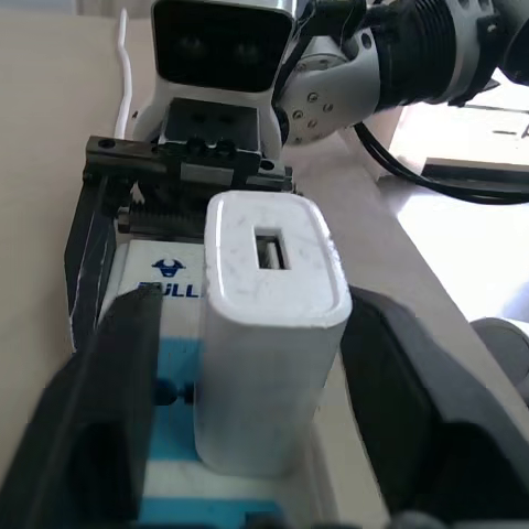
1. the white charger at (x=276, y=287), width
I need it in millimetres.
24 mm
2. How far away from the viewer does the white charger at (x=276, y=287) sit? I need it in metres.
0.077 m
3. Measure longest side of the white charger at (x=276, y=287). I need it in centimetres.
6.4 cm
